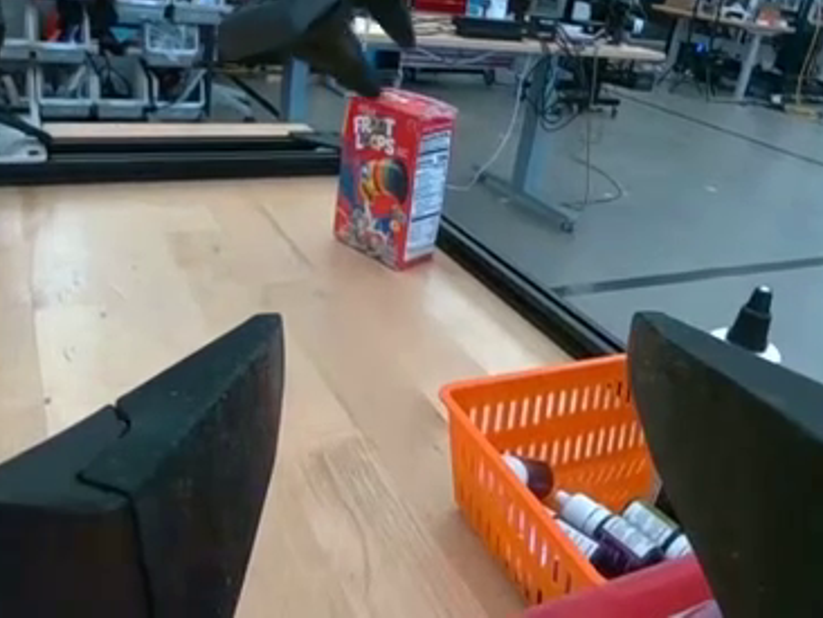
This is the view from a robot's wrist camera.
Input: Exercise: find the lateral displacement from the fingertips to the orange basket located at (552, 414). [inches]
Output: 2.6 right
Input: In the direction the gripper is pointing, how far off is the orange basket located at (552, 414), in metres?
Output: 0.185
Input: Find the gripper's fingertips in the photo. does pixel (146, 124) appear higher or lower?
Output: Higher
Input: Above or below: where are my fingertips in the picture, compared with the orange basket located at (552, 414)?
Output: Above
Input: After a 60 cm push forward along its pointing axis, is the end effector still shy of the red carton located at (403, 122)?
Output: No
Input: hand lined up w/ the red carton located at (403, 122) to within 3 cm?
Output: No
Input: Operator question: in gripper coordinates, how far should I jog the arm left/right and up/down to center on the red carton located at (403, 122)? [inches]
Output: 0.1 right and 2.4 down
